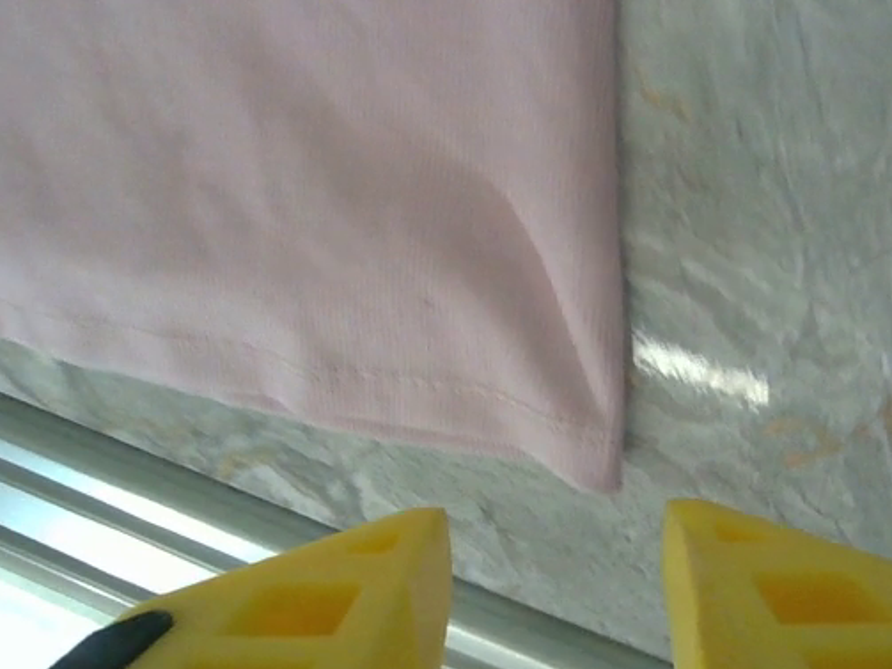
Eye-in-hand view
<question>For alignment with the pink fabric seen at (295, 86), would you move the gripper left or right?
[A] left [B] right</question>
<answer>[A] left</answer>
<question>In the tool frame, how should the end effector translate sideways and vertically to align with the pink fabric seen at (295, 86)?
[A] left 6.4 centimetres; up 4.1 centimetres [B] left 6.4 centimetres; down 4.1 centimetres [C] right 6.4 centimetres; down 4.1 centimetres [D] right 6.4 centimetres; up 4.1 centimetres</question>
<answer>[A] left 6.4 centimetres; up 4.1 centimetres</answer>
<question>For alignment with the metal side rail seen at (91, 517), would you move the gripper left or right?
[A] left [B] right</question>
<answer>[A] left</answer>
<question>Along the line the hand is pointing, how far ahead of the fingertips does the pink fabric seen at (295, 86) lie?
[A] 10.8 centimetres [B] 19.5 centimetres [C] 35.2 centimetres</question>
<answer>[A] 10.8 centimetres</answer>
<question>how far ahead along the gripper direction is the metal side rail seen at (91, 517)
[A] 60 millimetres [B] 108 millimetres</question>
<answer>[B] 108 millimetres</answer>
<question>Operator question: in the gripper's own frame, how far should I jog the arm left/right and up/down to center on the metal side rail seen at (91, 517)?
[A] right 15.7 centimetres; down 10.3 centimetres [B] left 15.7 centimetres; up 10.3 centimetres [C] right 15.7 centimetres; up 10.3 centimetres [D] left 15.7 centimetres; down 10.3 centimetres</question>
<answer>[D] left 15.7 centimetres; down 10.3 centimetres</answer>
